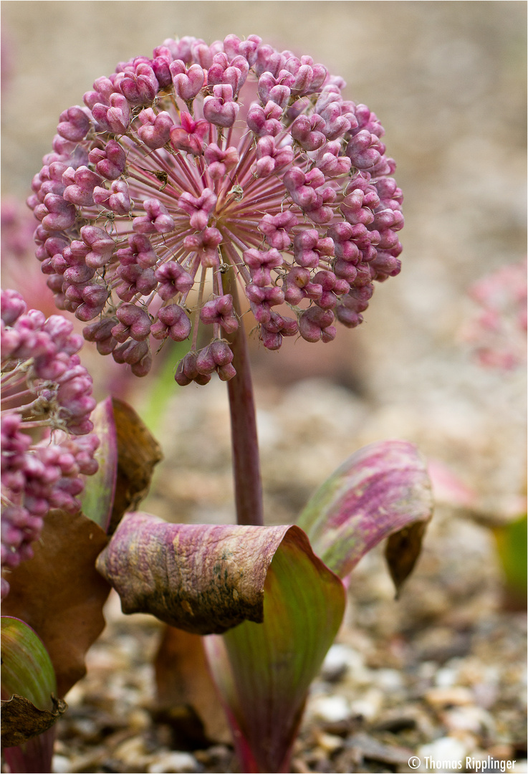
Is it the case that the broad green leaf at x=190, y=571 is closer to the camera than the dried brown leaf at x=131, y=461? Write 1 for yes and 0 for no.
1
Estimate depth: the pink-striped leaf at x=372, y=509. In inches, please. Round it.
11 inches.
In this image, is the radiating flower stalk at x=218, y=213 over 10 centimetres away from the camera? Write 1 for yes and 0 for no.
1
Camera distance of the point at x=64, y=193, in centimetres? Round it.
25 centimetres.
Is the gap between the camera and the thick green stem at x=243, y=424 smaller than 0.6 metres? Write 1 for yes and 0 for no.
1
